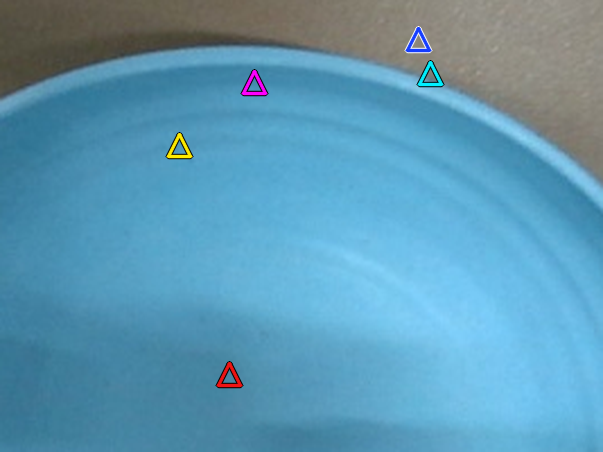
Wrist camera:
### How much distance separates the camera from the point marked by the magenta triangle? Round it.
16 centimeters

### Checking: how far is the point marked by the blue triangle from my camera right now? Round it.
18 centimeters

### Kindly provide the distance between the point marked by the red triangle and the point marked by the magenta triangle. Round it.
7 centimeters

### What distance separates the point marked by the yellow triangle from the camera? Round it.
17 centimeters

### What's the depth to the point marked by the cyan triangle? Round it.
18 centimeters

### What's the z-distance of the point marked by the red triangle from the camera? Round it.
19 centimeters

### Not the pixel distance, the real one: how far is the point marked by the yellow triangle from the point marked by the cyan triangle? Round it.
5 centimeters

